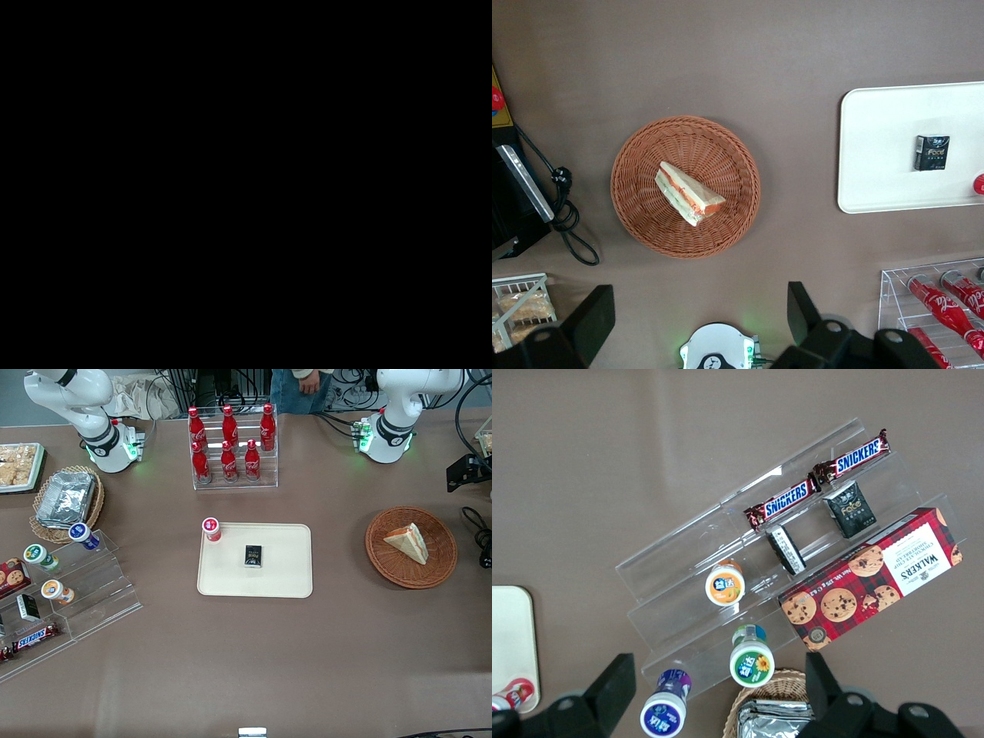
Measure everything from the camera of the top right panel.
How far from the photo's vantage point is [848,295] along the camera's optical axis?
74.0 cm

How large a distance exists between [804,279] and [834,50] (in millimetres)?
511

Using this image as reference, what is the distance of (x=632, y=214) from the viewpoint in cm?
61.9

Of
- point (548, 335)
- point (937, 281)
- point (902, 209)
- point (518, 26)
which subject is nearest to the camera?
point (548, 335)

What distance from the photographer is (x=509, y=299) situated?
0.683 m

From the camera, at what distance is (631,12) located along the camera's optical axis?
545mm

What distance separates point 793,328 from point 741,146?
45.0 centimetres

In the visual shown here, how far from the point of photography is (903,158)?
643 mm

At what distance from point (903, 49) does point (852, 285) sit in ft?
1.756

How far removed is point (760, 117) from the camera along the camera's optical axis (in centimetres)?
60.8

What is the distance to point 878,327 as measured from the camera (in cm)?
77.1

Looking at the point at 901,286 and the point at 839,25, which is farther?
the point at 901,286

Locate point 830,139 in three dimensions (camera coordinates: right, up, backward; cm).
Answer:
(18.9, 10.3, -62.6)

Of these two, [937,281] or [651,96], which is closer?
[651,96]

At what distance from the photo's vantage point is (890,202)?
0.671m

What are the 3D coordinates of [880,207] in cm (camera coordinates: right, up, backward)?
(31.9, -4.3, -67.4)

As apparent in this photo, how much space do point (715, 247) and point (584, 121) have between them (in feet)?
1.215

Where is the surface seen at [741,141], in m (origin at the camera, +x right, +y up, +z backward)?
(0.001, 0.089, -0.563)

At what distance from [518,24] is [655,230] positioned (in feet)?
1.508

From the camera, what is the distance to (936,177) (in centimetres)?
65.9

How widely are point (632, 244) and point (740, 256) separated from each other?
0.247 m

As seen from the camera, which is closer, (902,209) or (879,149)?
(879,149)

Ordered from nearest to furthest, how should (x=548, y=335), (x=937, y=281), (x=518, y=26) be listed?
1. (x=548, y=335)
2. (x=518, y=26)
3. (x=937, y=281)
